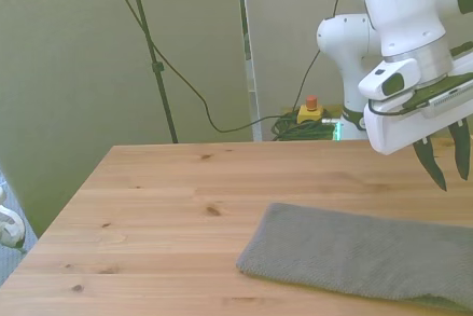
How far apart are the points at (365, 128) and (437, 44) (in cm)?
14.5
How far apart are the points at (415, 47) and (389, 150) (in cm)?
14.0
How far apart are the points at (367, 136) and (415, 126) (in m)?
0.067
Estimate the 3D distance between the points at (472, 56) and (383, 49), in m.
0.129
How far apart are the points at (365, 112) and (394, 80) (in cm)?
6.3
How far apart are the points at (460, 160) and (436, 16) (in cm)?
21.1
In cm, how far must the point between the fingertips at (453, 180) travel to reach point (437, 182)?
2.6
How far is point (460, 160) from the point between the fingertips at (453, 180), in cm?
3.7
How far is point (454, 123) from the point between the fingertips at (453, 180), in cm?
9.3
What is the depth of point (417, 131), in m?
0.594
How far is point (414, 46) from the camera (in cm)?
53.6
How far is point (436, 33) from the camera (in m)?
0.538
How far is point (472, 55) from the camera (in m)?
0.594
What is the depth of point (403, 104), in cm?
57.7
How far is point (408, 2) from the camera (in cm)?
51.5
